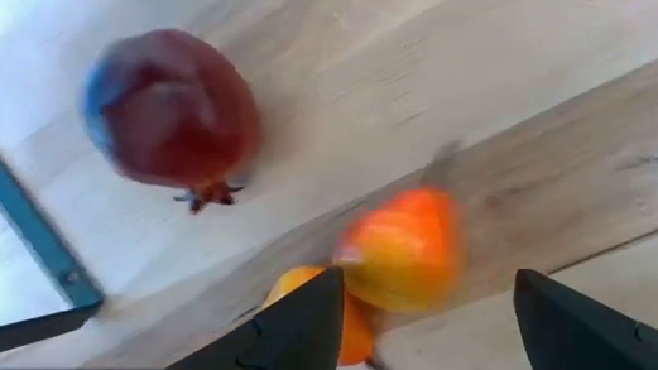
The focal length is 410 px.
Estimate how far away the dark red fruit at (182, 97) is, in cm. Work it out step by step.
Physical span ≈ 4.5 cm
Opposite edges: (138, 181), (210, 46)
Span in the image = √((210 − 138)² + (181 − 46)²) = 153 px
Depth = focal length × physical span ÷ span in the image = 410 × 4.5 ÷ 153 = 12.1 cm
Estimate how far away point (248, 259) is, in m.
0.151
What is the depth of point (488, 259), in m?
0.124
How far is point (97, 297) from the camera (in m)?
0.173
